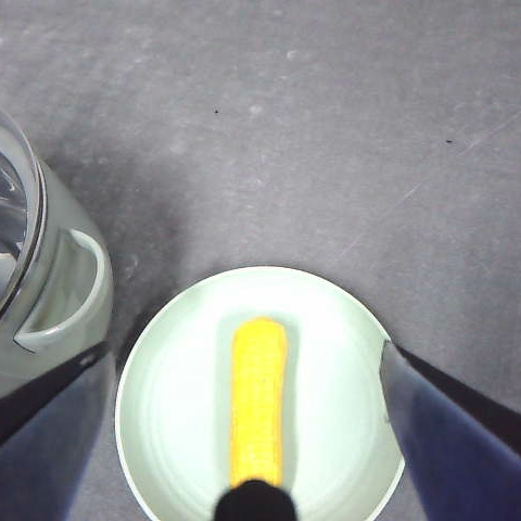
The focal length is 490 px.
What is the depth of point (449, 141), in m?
0.454
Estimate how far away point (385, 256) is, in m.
0.404
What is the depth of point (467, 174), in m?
0.434
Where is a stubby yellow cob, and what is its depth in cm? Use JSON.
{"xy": [258, 350], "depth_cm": 33.4}
